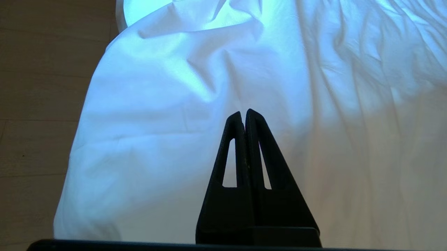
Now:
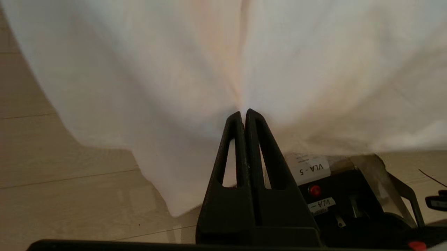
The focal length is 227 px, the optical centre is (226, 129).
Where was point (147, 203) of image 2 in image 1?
out of view
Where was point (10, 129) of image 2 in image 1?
out of view
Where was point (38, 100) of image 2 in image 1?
[9, 229]
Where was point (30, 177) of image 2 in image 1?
out of view
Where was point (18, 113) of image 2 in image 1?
out of view
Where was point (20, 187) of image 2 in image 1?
out of view
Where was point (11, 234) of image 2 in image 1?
out of view
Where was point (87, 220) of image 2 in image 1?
out of view
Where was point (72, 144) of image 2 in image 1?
out of view
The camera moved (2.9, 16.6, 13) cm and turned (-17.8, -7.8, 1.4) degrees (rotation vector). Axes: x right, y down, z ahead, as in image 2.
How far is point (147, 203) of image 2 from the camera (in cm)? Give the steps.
Match in image 1: out of view, so can't triangulate
Depth ≈ 71.7 cm
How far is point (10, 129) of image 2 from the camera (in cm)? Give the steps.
Match in image 1: out of view, so can't triangulate
Depth ≈ 63.9 cm
